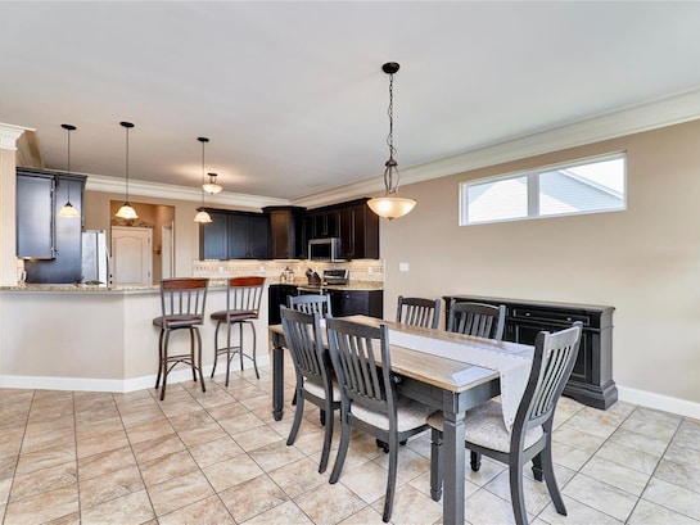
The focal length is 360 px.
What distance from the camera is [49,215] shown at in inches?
159

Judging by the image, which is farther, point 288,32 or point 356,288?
point 356,288

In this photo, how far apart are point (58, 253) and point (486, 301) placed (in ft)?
16.3

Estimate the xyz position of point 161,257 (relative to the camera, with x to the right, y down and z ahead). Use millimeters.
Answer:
(-3826, -104, 7244)

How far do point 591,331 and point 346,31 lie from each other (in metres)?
3.03

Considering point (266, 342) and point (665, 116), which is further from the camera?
point (266, 342)

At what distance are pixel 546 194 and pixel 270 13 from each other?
3225 mm

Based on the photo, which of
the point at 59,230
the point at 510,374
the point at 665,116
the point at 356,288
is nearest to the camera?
the point at 510,374

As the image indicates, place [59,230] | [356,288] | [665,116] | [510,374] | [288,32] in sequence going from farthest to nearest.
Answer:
[356,288] > [59,230] > [665,116] > [288,32] > [510,374]

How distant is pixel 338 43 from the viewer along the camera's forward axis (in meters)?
2.18

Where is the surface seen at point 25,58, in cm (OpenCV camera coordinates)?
(-212, -133, 233)

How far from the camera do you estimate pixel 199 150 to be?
14.0 ft

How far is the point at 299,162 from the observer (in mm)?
4797

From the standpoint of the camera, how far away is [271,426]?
2.70 metres

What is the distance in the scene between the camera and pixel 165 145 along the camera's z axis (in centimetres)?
406

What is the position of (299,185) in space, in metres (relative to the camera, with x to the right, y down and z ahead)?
(-0.87, -1.33, 6.18)

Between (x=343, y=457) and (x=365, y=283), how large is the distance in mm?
4088

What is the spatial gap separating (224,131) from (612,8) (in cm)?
319

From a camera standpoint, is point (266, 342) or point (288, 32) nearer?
point (288, 32)

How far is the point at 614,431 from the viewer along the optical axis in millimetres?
2651

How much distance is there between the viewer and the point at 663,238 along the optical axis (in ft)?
9.94

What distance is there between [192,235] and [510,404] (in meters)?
6.13

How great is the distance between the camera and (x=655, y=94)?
2.84 m
